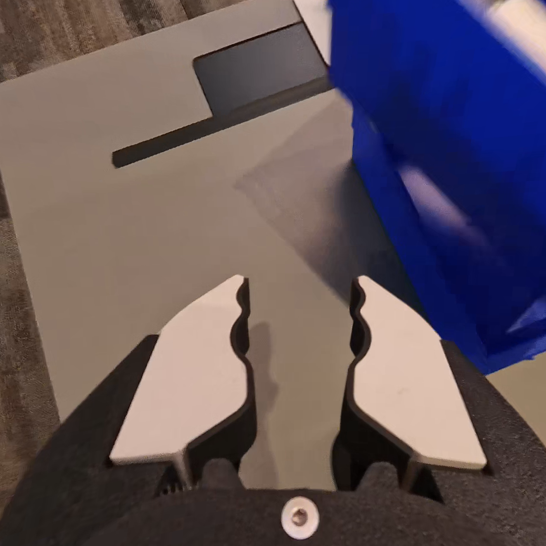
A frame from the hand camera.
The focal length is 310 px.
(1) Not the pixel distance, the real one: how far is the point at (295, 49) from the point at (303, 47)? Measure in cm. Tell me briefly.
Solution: Looks like 1.1cm.
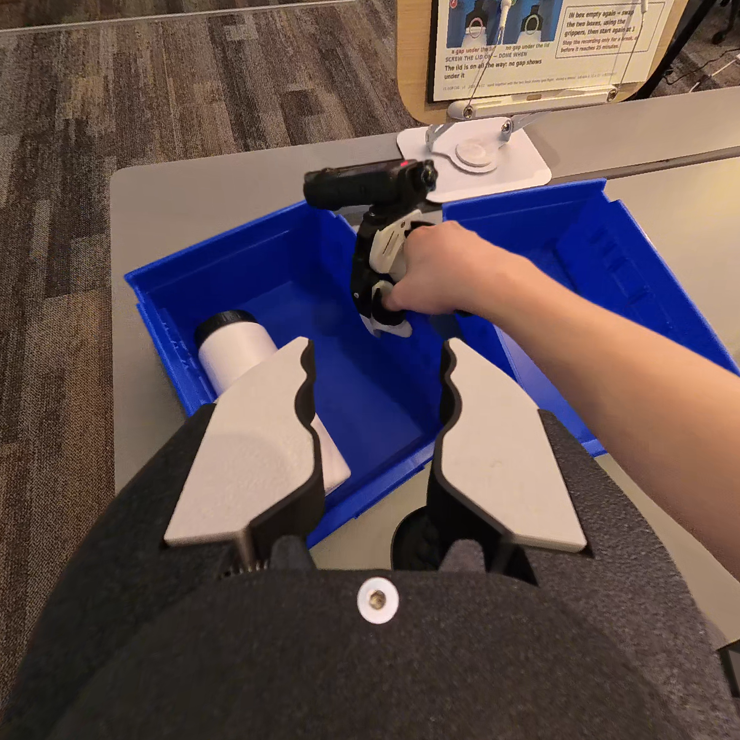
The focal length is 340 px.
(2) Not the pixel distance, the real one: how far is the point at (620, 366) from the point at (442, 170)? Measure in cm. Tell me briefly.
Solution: Looks like 46.3cm.
